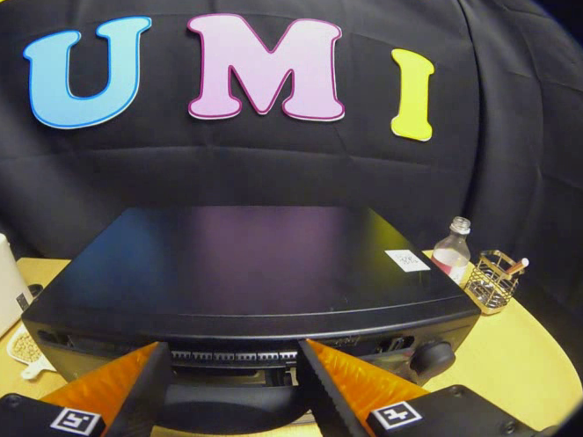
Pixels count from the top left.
how far is the small pale dish at pixel (x=26, y=345) from the toaster oven at pixel (x=247, y=275) in real life
(Unit: inches)
14.4 inches
Next: the toaster oven at pixel (x=247, y=275) or the small pale dish at pixel (x=26, y=345), which is closer to the camera?
The toaster oven
Of the spot at (x=310, y=328) and the spot at (x=23, y=230), which sits deeper in the scene?
The spot at (x=23, y=230)
Which of the spot at (x=284, y=198) and the spot at (x=268, y=234) is at the greater distance from the camera?
The spot at (x=284, y=198)
Give me the range from the camera to the spot at (x=18, y=237). (Unit: inches)
19.9 inches
Say the depth of the spot at (x=273, y=293). (Unit: inches)
7.3 inches
Distance of the spot at (x=363, y=187) from the lens? (Unit: inches)
29.5 inches
